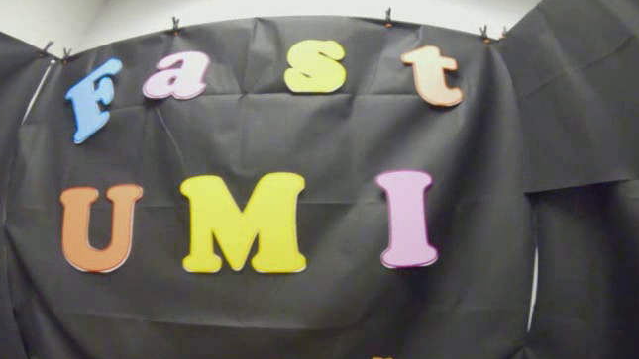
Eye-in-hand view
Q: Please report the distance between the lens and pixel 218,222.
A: 856 mm, roughly.
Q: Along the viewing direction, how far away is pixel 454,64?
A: Approximately 1000 mm.
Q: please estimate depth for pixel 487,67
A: About 971 mm from the camera.
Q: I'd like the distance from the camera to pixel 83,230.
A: Its depth is about 808 mm.
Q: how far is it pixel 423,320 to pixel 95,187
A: 1128 mm
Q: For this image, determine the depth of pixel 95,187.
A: Maybe 856 mm.
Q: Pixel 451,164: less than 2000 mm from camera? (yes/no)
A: yes
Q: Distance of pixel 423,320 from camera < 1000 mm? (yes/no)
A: yes
